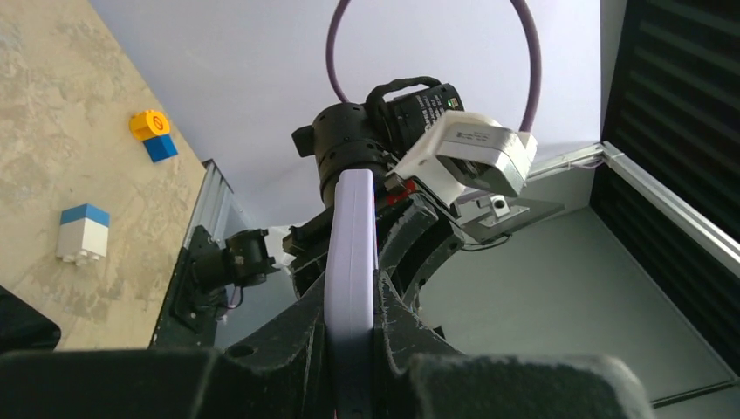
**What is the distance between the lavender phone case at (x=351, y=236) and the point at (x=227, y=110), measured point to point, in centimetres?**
About 76.3 centimetres

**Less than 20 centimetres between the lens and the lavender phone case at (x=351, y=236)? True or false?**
True

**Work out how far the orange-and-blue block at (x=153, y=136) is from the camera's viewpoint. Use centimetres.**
About 61.1 centimetres

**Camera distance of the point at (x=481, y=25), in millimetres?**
About 754 millimetres

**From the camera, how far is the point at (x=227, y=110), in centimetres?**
About 77.0 centimetres

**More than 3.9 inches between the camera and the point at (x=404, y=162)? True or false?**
True

